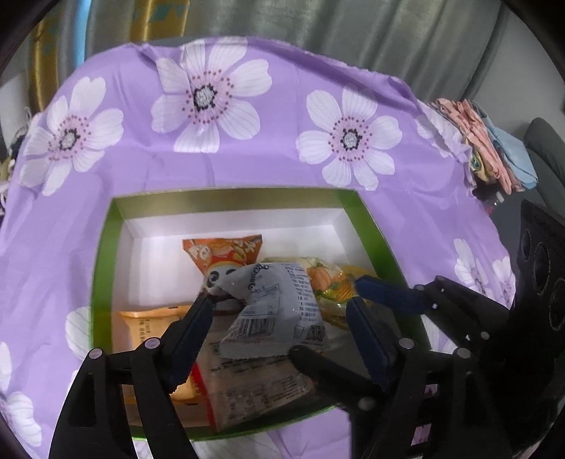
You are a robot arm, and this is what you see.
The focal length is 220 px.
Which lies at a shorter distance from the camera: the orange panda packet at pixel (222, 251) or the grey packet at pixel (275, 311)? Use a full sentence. Looking at the orange panda packet at pixel (222, 251) and the grey packet at pixel (275, 311), the camera sits closer to the grey packet.
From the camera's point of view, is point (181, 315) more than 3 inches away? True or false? True
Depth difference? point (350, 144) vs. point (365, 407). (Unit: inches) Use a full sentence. The extra depth of point (350, 144) over point (365, 407) is 13.3 inches.
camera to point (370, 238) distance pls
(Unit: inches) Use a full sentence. In this image, the depth of point (370, 238) is roughly 8.9 inches.
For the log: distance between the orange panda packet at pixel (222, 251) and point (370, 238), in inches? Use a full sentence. The real-world distance between the orange panda packet at pixel (222, 251) and point (370, 238) is approximately 6.1 inches.
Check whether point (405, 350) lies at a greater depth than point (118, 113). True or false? False
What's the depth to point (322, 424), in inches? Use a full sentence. Looking through the camera, point (322, 424) is about 5.8 inches away.
